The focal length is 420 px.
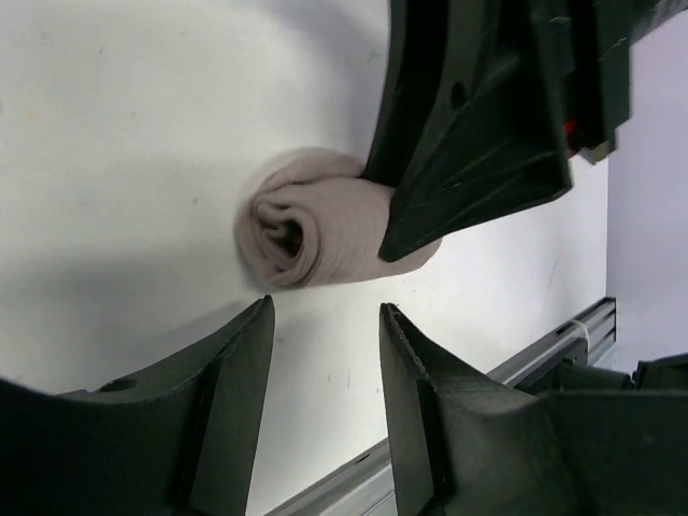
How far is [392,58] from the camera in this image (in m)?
0.163

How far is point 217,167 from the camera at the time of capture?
0.532 ft

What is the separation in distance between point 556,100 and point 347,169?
9.3 centimetres

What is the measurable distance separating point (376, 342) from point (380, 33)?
0.556ft

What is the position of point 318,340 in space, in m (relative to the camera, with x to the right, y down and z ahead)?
(-0.011, 0.038, 0.204)

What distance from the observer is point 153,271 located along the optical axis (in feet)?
0.479

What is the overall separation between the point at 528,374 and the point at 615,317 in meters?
0.365

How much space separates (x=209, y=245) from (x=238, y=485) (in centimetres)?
8.8

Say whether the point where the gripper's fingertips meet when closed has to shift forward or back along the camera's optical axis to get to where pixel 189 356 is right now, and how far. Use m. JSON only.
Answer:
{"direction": "back", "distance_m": 0.057}

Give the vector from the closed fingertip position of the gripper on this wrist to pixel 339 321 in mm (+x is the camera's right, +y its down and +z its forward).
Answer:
(4, 13, 64)

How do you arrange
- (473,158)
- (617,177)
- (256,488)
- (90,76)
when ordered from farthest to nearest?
(617,177)
(256,488)
(473,158)
(90,76)

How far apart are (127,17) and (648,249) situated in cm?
69.9

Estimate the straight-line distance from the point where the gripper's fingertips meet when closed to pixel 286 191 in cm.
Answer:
4.8

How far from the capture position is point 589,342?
555mm

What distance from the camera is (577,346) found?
489 mm

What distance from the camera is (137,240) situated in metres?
0.142

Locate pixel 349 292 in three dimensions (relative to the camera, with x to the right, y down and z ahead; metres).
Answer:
(0.004, 0.017, 0.218)

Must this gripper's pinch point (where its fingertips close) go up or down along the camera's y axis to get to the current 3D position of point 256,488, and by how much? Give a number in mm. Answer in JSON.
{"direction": "down", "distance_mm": 81}

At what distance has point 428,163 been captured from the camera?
0.149m

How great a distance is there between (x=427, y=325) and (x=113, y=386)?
221 millimetres

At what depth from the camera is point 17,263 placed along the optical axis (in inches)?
4.66

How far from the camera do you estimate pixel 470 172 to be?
0.158 m

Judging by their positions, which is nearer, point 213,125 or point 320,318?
point 213,125

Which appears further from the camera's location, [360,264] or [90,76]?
[360,264]

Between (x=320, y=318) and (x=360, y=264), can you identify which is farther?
(x=320, y=318)

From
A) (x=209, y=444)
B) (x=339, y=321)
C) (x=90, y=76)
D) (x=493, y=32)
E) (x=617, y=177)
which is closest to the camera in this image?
(x=209, y=444)

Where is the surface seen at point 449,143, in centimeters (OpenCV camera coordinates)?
(3.6, -4.0, 14.2)
